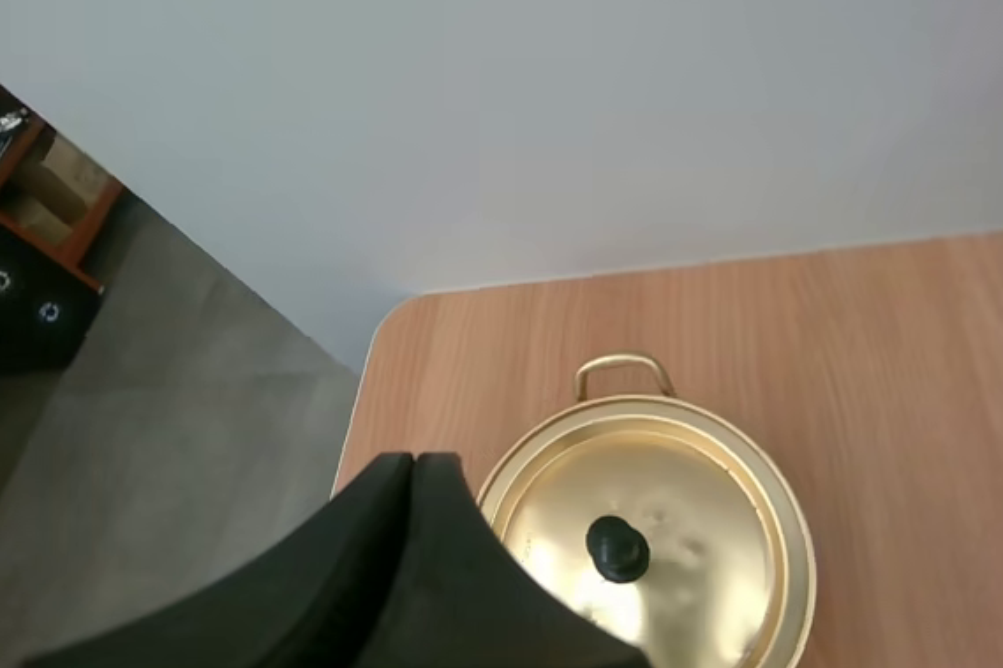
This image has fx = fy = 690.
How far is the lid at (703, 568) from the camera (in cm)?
32.6
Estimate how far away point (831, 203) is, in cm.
42.8
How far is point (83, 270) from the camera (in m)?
2.139
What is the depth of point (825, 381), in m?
0.416
